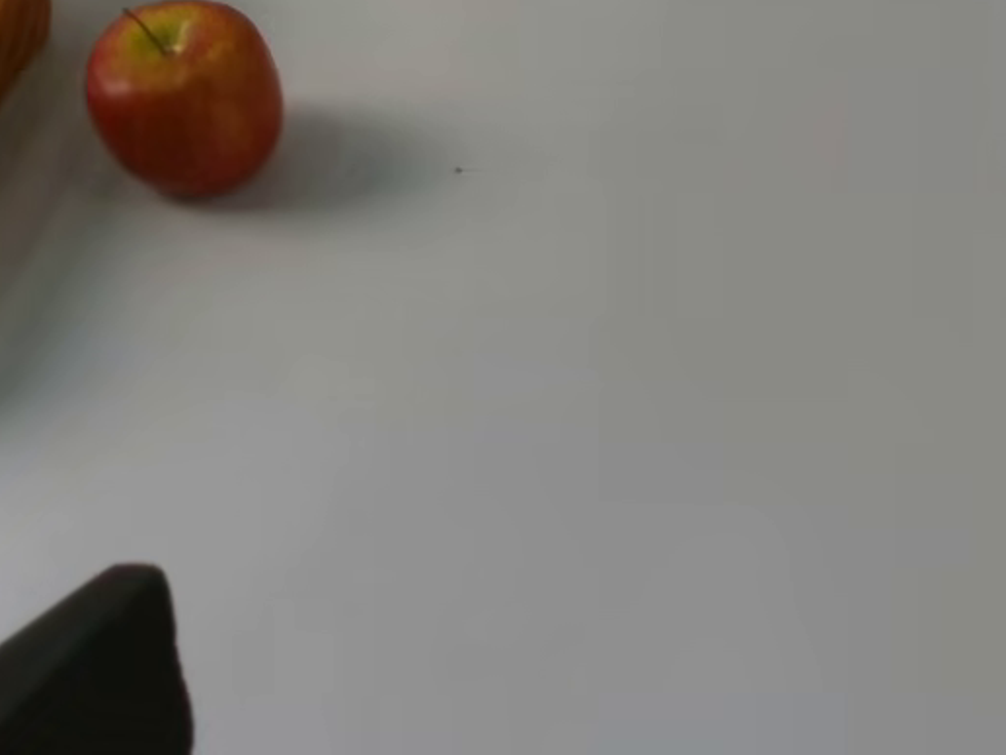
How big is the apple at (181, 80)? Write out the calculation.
Physical span ≈ 8.2 cm
Edge pixels: (165, 0), (204, 196)
Span in the image = √((204 − 165)² + (196 − 0)²) = 200 px
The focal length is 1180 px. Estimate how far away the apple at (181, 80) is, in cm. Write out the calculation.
Distance from the camera = focal length × physical span / span in the image = 1180 × 8.2 / 200 = 48.4 cm
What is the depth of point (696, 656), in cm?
38.9
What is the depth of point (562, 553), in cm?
41.3
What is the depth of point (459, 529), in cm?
41.9
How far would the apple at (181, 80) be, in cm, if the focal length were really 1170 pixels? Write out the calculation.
Distance from the camera = focal length × physical span / span in the image = 1170 × 8.2 / 200 = 48.0 cm
